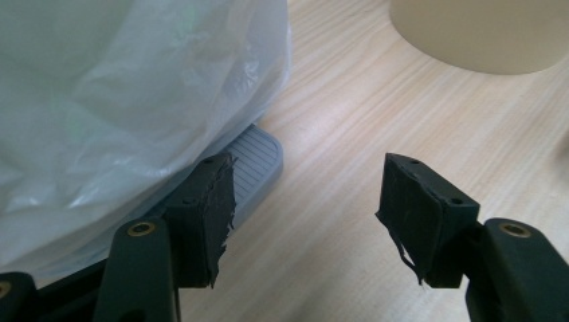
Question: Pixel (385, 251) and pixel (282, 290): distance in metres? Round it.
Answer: 0.05 meters

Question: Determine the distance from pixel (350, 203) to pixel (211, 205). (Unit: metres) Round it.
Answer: 0.09 meters

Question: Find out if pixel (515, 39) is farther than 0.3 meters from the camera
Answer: no

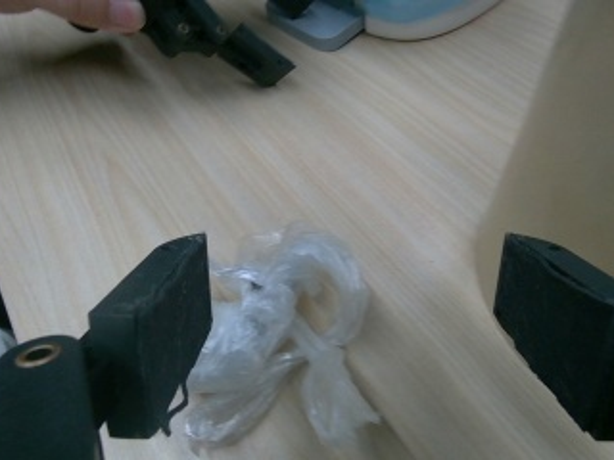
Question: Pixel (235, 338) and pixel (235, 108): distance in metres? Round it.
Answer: 0.15 meters

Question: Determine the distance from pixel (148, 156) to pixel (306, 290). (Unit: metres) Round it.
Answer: 0.12 meters

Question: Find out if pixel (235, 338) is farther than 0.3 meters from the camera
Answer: no

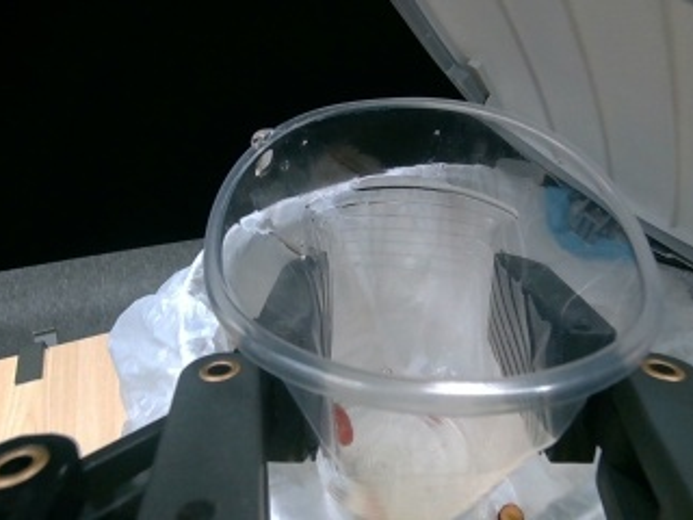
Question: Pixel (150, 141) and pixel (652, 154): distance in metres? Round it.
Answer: 1.07 meters

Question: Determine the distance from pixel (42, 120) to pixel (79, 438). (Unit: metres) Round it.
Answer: 0.81 meters

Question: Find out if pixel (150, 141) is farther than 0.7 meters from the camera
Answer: yes

